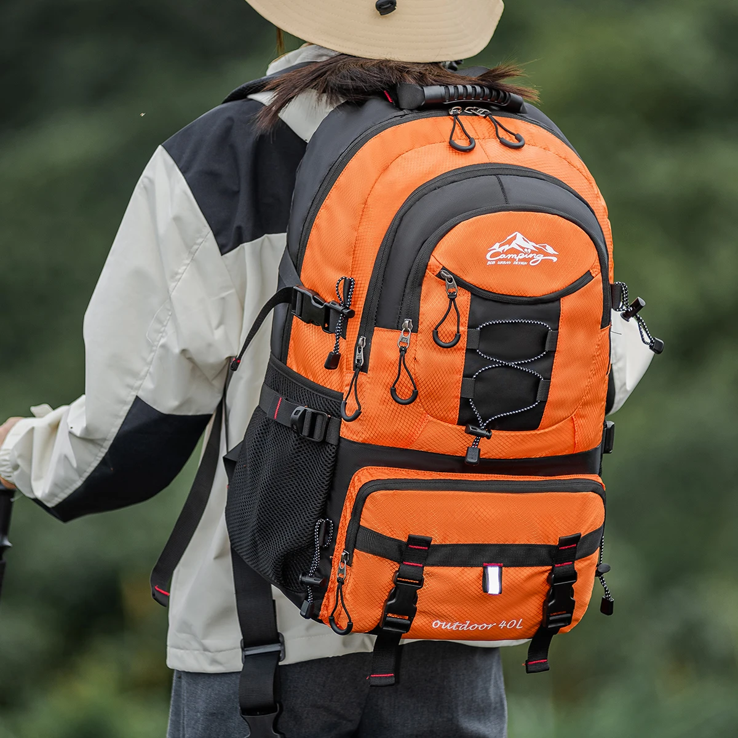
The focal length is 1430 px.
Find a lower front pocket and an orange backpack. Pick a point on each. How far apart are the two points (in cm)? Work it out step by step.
Lower front pocket: pixel (465, 550), depth ≈ 131.8 cm
Orange backpack: pixel (434, 381), depth ≈ 128.6 cm
Offset across the image ≈ 15.9 cm
Depth offset = 131.8 - 128.6 = 3.2 cm
Distance = sqrt(offset across the image^2 + depth offset^2) = sqrt(15.9^2 + 3.2^2) = 16.2 cm
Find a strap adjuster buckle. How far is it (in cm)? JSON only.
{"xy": [318, 310], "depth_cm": 132.1}
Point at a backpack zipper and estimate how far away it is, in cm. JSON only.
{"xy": [457, 488], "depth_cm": 130.6}
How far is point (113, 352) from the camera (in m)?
1.405
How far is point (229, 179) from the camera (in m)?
1.402
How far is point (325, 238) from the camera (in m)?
1.326
